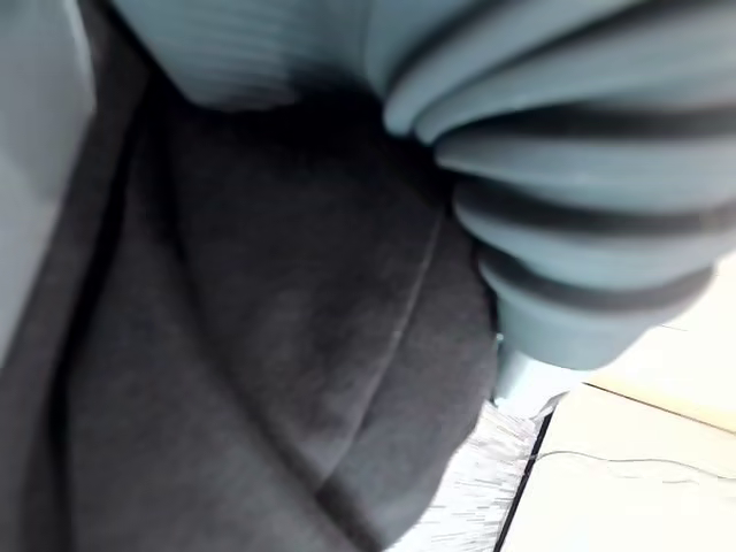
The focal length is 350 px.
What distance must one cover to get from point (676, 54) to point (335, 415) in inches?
3.69

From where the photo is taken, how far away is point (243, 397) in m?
0.085

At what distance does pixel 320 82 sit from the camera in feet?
0.306

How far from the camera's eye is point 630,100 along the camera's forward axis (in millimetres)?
61

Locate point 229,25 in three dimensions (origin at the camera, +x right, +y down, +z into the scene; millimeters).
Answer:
(-36, -64, 85)

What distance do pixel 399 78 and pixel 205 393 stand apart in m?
0.083

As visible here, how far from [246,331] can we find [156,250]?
0.032 m

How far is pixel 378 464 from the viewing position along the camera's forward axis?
0.303ft

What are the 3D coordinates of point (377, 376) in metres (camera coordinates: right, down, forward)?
(0.000, 0.023, 0.091)

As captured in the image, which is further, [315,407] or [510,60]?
[315,407]

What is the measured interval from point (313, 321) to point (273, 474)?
3.7 centimetres

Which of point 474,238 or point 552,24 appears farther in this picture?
point 474,238

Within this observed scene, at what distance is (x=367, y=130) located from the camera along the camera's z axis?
101mm

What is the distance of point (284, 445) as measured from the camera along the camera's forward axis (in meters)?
0.085

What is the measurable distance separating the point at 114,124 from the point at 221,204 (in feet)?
0.122

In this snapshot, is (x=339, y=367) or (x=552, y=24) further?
(x=339, y=367)

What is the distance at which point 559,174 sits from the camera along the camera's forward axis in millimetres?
73

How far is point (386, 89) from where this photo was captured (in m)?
0.079

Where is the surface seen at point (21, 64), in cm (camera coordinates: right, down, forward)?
(-10.0, -6.2, 9.5)

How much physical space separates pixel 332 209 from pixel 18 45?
104mm

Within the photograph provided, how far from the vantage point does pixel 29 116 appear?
8.0 centimetres
